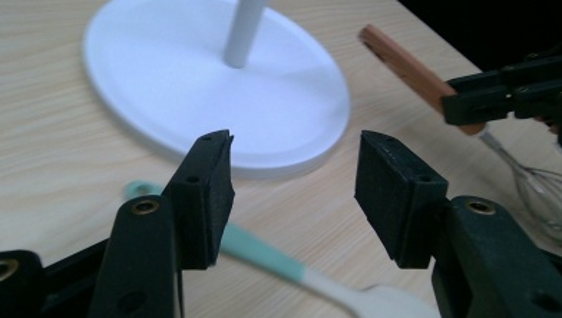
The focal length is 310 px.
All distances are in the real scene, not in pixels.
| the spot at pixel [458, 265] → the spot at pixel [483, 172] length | 28.5 centimetres. |
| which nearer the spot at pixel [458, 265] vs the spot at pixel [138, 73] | The spot at pixel [458, 265]. |
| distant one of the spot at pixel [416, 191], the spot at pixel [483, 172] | The spot at pixel [483, 172]. |
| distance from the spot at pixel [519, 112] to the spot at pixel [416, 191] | 18.8 centimetres. |
